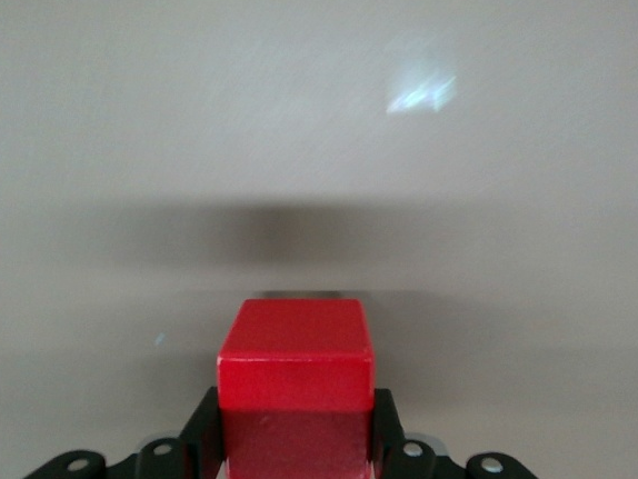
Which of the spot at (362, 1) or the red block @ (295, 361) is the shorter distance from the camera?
The red block @ (295, 361).
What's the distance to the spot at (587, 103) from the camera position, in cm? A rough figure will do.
Around 18 centimeters.
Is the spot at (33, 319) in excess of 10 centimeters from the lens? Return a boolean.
True
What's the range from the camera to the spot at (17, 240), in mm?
Around 191 millimeters.
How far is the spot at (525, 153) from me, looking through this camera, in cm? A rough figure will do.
Around 19 centimeters.
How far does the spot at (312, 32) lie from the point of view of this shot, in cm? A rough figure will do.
Around 18 centimeters.
